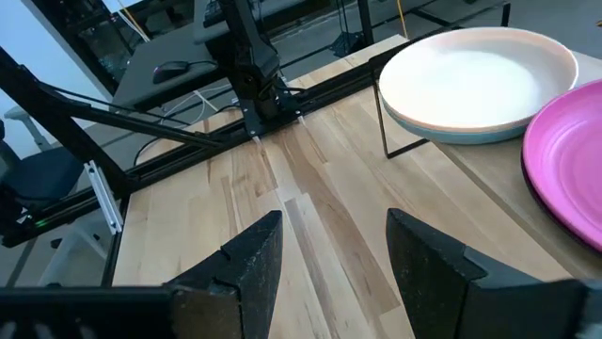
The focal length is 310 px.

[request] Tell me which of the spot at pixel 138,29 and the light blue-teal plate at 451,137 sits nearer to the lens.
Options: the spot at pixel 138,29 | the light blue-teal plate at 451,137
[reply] the light blue-teal plate at 451,137
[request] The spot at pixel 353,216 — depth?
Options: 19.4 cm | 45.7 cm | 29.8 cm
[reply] 45.7 cm
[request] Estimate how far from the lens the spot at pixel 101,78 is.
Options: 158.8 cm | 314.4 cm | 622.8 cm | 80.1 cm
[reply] 314.4 cm
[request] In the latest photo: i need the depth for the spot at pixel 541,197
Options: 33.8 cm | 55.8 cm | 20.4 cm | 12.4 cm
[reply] 20.4 cm
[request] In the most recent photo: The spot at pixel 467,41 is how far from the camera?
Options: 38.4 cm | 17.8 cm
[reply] 38.4 cm
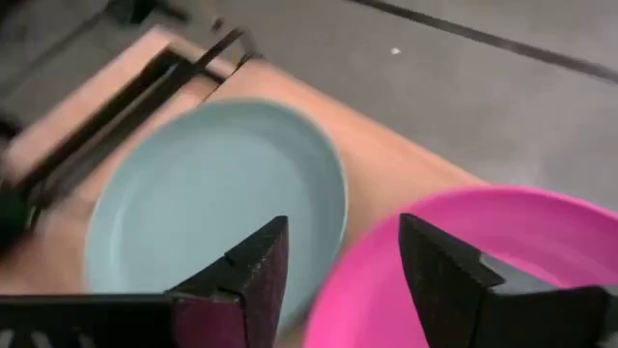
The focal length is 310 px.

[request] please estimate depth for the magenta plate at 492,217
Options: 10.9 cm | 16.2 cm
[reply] 16.2 cm
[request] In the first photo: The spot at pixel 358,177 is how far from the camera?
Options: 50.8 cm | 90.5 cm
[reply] 50.8 cm
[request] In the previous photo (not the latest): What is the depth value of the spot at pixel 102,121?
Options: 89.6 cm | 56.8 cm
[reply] 56.8 cm
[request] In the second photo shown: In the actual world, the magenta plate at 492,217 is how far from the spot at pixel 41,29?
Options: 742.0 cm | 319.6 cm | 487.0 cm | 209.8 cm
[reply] 319.6 cm
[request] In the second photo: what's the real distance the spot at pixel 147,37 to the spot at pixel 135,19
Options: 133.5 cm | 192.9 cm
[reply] 192.9 cm
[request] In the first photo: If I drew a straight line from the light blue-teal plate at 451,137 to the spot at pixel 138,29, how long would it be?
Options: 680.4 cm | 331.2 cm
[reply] 331.2 cm
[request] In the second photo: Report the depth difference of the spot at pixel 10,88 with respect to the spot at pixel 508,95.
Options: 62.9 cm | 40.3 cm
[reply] 62.9 cm
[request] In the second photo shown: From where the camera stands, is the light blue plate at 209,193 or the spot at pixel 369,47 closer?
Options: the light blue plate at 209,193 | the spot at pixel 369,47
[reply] the light blue plate at 209,193
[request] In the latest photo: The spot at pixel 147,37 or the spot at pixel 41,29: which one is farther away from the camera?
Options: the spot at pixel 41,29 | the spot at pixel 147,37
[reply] the spot at pixel 41,29
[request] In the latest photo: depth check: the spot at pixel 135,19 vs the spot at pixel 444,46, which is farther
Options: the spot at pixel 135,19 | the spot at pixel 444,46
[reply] the spot at pixel 135,19
